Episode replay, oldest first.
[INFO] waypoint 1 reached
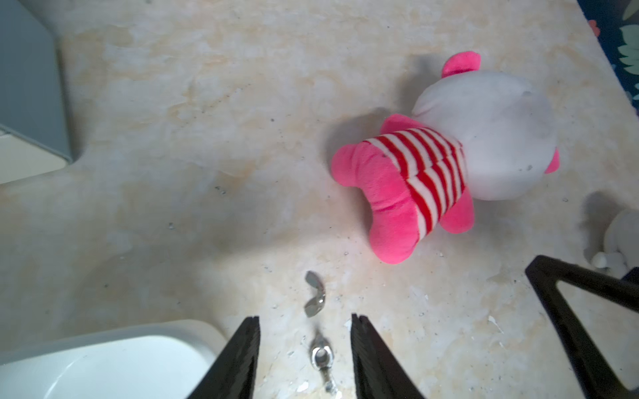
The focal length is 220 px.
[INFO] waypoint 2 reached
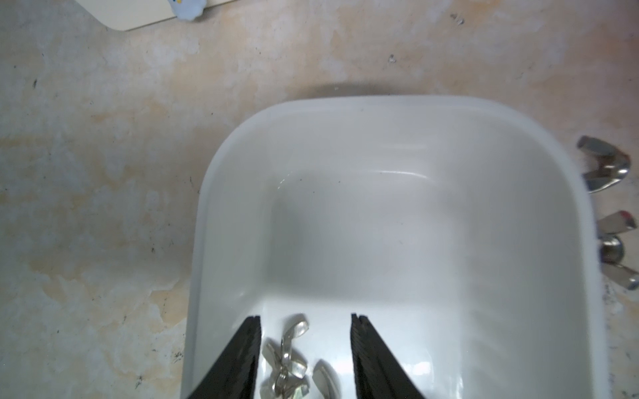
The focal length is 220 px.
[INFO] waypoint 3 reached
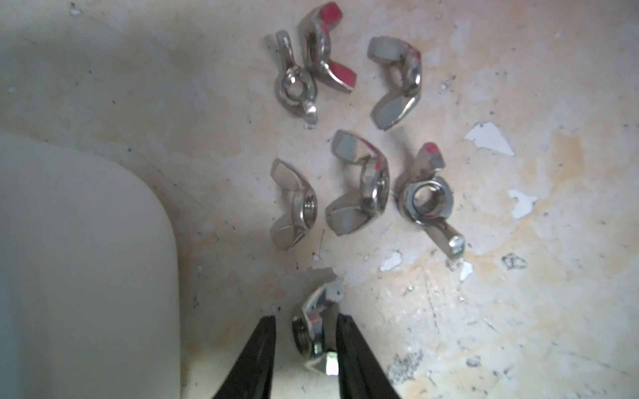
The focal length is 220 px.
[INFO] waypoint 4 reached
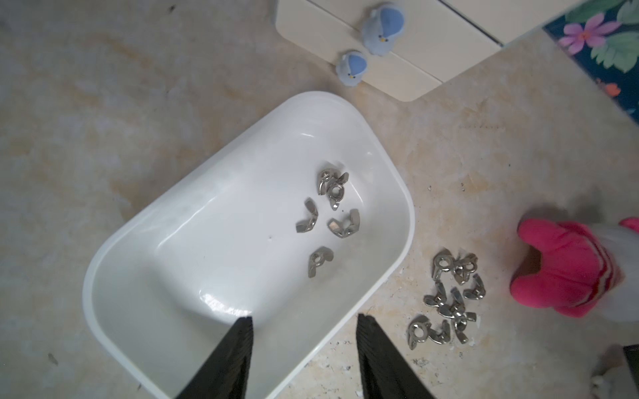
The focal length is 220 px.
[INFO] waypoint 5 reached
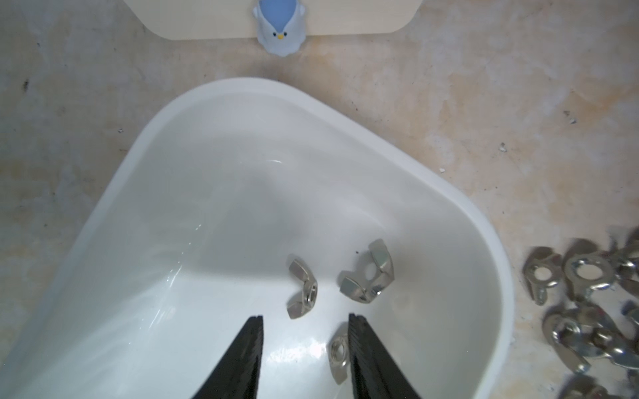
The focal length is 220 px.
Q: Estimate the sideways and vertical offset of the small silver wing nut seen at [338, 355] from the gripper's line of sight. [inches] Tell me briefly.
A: 0.7 in right and 2.4 in down.
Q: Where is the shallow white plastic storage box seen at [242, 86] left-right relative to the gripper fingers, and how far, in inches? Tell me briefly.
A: Roughly 1.1 in left.
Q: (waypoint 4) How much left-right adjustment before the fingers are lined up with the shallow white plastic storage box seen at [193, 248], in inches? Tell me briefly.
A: 4.4 in left.
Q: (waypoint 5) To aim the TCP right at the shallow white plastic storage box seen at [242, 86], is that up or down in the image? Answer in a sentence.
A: It has to go up to point at the shallow white plastic storage box seen at [242, 86].
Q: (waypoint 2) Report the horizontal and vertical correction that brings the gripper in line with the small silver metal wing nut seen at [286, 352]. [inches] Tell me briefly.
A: Go 0.7 in left and 2.7 in down.
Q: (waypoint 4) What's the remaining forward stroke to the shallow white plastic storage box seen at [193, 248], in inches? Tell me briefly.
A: 4.3 in.
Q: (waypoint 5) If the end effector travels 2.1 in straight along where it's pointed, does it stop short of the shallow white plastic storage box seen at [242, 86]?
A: No
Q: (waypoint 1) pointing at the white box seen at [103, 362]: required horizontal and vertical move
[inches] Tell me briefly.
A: Move 6.5 in left and 3.9 in down.
